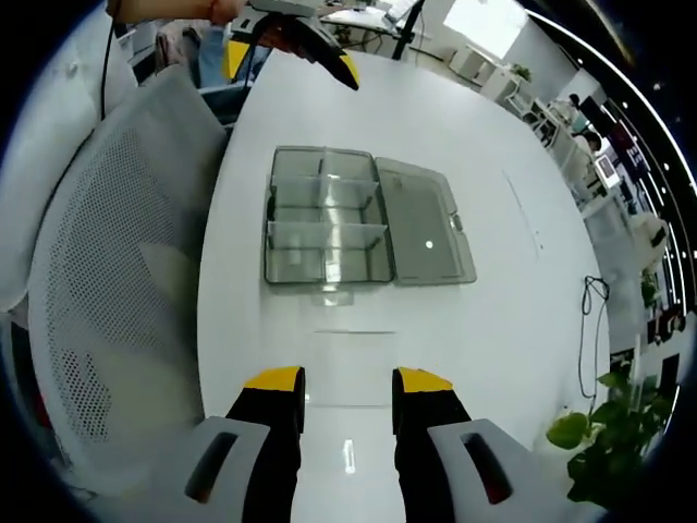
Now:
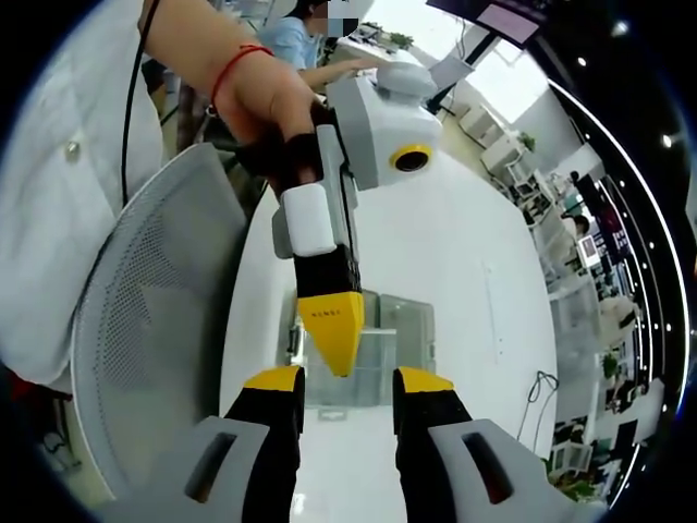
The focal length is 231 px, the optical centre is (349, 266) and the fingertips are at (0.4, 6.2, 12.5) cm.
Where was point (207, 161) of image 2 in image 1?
[180, 78]
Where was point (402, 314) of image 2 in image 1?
[410, 186]
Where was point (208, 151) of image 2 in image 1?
[182, 71]
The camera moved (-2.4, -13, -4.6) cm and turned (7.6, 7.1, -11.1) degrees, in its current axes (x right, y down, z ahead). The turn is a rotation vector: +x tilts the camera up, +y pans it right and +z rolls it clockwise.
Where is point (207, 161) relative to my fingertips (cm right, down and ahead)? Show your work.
Match in image 1: (180, 78)
Lens distortion: too large to triangulate
Depth ≈ 19.9 cm
Right of the camera ≈ -15.6 cm
Down from the camera ≈ -11.5 cm
Offset = (right, down, depth) − fingertips = (-15.6, -11.5, 19.9) − (0.4, 6.2, 12.5) = (-16.0, -17.7, 7.4) cm
Between the fingers? no
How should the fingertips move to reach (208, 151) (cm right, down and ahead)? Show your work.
Match in image 1: (182, 71)
Lens distortion: too large to triangulate
Depth ≈ 19.5 cm
Right of the camera ≈ -15.4 cm
Down from the camera ≈ -12.5 cm
Offset = (right, down, depth) − fingertips = (-15.4, -12.5, 19.5) − (0.4, 6.2, 12.5) = (-15.8, -18.7, 7.0) cm
Between the fingers? no
